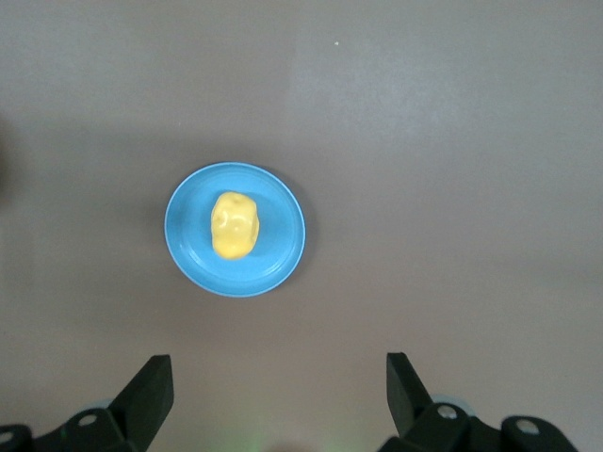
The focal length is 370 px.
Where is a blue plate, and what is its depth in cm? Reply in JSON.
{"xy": [252, 275], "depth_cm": 54.6}
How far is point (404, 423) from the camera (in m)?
0.122
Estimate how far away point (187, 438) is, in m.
0.653
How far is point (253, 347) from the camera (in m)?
0.593
